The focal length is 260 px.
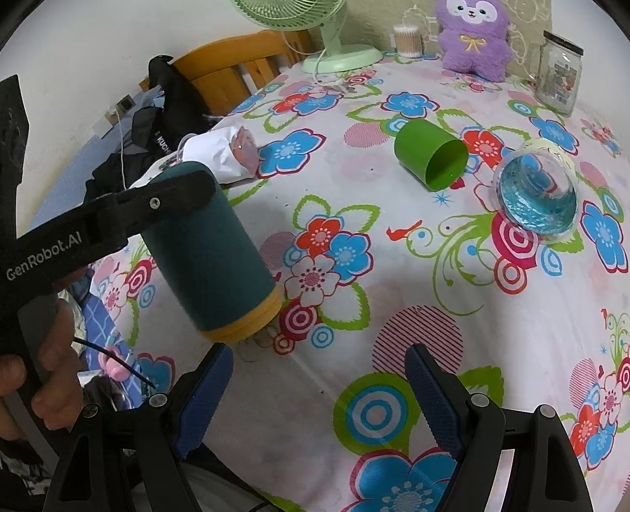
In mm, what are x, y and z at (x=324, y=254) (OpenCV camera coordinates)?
(8, -1, 207)

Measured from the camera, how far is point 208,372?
8.6 cm

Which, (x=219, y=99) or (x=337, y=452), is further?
(x=219, y=99)

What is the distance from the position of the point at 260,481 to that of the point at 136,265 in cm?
28.5

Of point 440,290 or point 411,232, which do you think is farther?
point 411,232

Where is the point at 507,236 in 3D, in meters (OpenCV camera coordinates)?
(0.156, -0.019, 0.170)

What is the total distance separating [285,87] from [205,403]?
0.526 meters

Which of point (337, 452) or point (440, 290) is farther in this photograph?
point (440, 290)

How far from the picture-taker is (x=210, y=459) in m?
0.142

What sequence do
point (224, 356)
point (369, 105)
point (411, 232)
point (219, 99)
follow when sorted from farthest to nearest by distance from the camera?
1. point (219, 99)
2. point (369, 105)
3. point (411, 232)
4. point (224, 356)

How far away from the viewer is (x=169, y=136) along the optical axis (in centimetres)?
79.7

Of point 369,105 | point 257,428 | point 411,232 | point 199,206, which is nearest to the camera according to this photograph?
point 199,206

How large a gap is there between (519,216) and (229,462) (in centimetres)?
30.4

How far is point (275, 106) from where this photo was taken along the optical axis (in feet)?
1.275

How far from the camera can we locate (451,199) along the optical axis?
0.662ft

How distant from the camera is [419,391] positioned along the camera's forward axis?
0.090 metres

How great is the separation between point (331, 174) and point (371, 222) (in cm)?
7.6

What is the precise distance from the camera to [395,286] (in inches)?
7.00

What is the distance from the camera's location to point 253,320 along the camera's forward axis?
14.7 cm

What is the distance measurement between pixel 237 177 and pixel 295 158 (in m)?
0.071

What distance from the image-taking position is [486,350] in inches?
5.34

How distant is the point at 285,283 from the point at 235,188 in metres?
0.150

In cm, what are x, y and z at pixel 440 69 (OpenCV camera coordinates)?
(23.2, -36.0, 35.6)
